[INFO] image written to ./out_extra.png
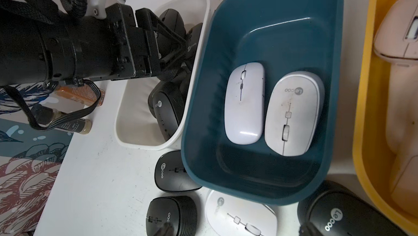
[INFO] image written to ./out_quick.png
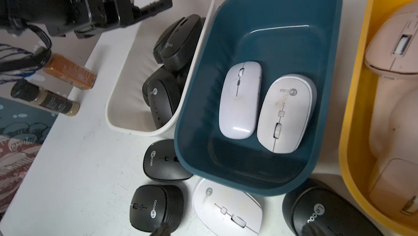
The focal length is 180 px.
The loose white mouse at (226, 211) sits 12.1cm from the gripper's fingertips.
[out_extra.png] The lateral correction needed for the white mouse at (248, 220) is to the right.
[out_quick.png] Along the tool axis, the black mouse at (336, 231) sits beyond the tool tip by 4.6cm.
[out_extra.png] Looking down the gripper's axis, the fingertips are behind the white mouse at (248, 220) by 7.5cm.
